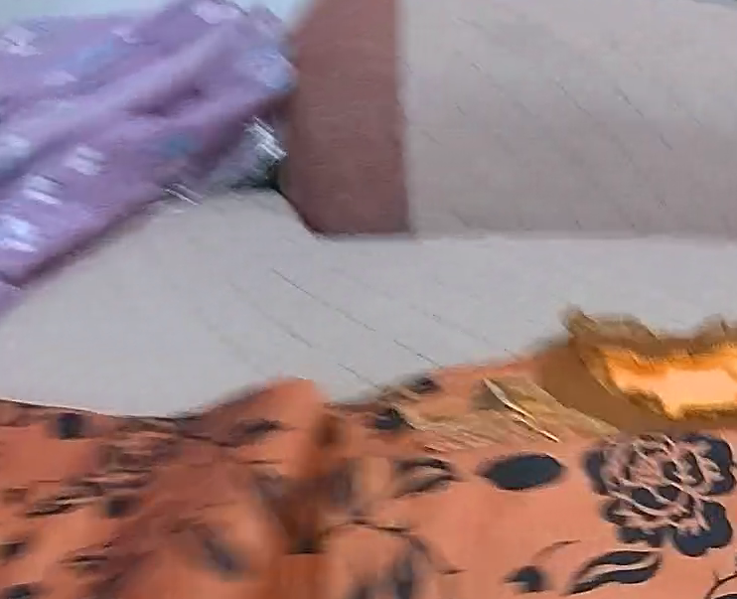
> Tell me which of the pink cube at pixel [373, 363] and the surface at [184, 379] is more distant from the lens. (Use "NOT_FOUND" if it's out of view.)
NOT_FOUND
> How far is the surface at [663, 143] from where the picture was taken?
Looks like 44.1 centimetres.
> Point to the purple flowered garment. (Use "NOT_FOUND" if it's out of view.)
[55, 148]
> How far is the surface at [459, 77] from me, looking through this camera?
Approximately 44.3 centimetres.
